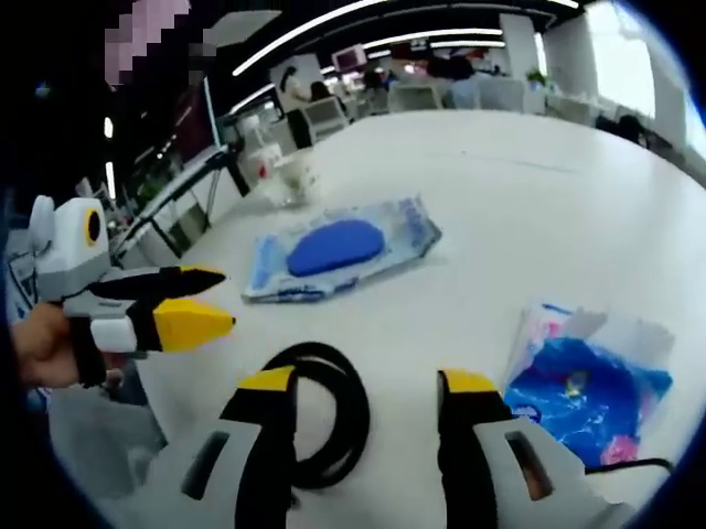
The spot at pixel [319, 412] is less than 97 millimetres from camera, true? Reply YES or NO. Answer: NO.
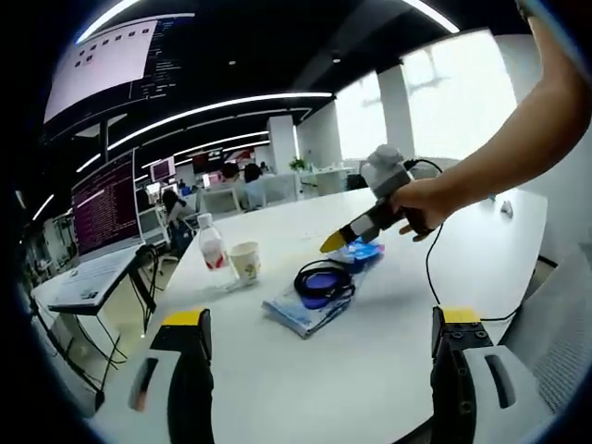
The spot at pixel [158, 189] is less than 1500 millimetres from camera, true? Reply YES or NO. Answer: NO.
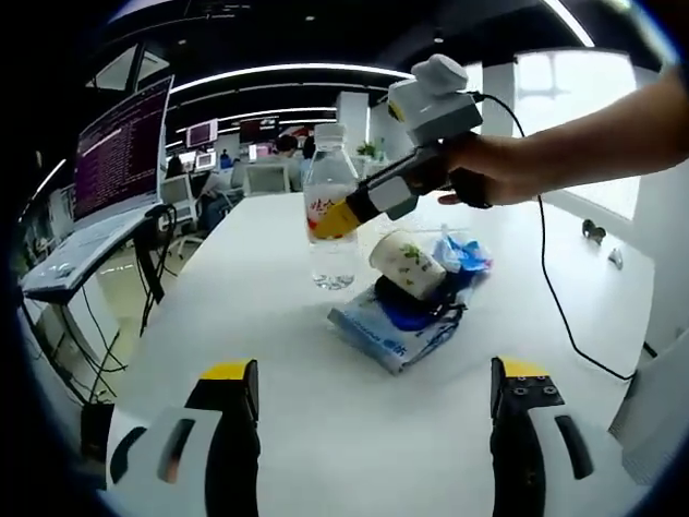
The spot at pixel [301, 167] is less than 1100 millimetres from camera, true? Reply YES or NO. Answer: NO.
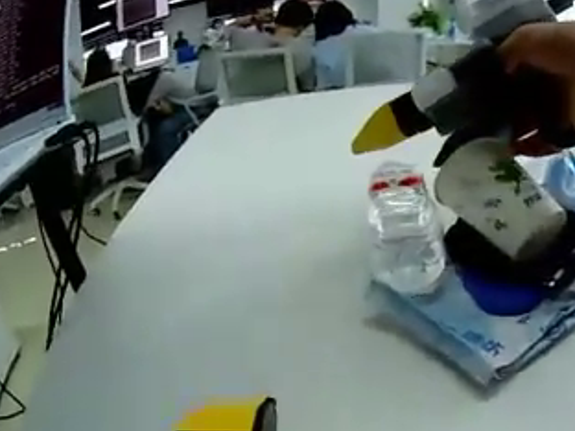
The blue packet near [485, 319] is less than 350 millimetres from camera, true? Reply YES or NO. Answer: YES.
